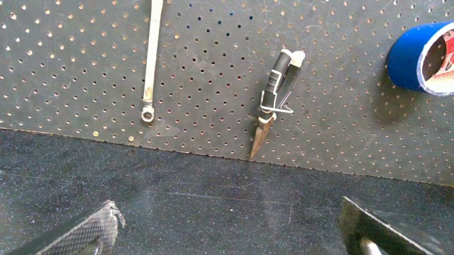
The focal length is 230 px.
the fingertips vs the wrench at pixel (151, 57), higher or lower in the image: lower
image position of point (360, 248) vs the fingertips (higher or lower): lower
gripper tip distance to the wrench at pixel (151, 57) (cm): 26.8
